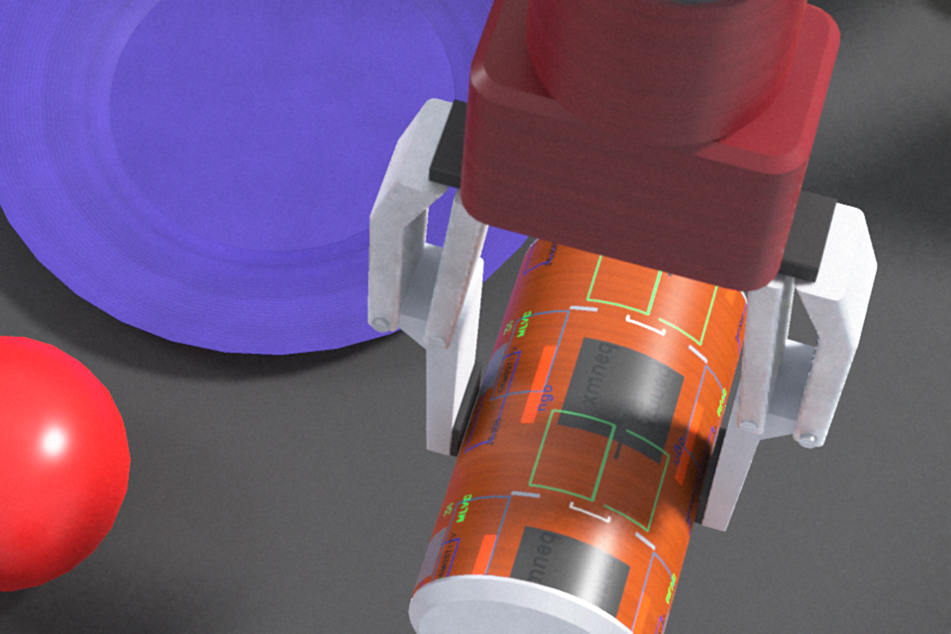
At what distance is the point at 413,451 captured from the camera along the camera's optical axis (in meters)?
0.926

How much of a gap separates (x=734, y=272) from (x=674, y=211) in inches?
0.92

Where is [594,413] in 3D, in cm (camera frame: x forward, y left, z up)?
(70.0, -3.1, -2.5)

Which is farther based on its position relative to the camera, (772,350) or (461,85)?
(461,85)

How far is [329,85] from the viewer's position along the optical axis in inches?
38.82

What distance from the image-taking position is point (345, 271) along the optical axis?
3.102 ft

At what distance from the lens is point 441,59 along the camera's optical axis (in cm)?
99.1

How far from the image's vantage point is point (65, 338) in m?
0.945

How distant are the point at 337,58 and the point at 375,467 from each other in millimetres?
163

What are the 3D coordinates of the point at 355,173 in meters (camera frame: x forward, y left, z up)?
(0.970, 0.044, 0.052)

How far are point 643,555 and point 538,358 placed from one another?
2.45 inches

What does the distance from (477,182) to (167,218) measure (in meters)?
0.385

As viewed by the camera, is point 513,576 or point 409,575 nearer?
point 513,576

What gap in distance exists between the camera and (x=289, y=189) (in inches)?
38.06

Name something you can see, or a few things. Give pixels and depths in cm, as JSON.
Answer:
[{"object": "can", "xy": [582, 452], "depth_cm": 69.3}]

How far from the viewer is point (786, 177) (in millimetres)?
562

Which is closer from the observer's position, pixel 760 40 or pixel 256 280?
pixel 760 40

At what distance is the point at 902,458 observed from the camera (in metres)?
0.925
